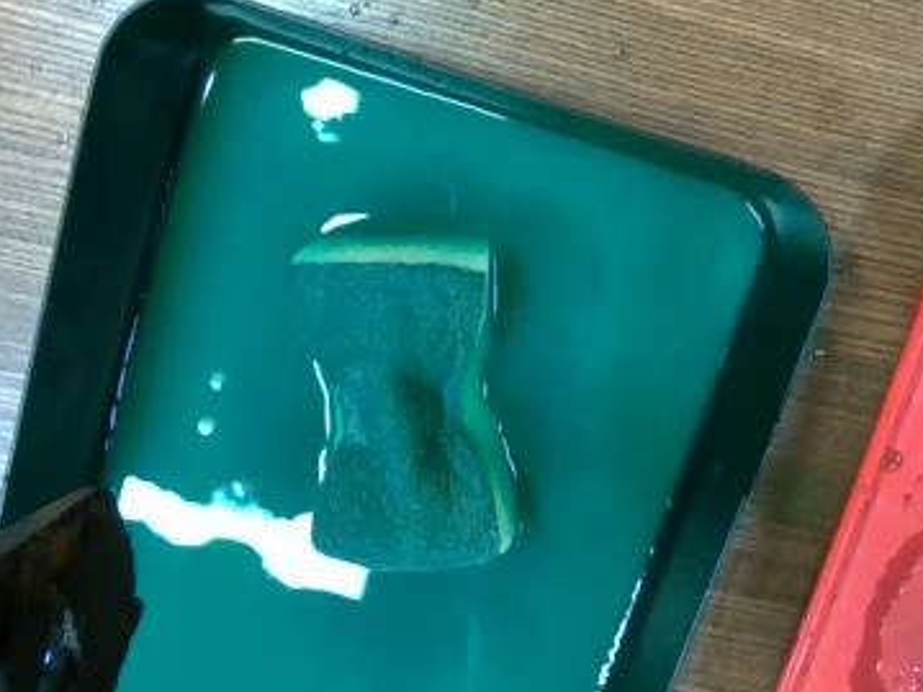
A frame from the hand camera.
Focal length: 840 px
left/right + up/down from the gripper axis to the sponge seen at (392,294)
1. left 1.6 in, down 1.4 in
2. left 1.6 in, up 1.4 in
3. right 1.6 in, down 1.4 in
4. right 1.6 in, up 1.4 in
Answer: 1
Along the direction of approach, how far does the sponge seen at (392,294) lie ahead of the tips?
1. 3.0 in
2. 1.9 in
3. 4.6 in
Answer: 3
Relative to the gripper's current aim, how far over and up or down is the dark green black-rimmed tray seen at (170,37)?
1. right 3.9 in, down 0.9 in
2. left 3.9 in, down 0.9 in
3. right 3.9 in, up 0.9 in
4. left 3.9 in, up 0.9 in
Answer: 4
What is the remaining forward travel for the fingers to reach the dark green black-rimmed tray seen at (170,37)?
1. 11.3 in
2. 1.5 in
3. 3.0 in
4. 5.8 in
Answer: 4
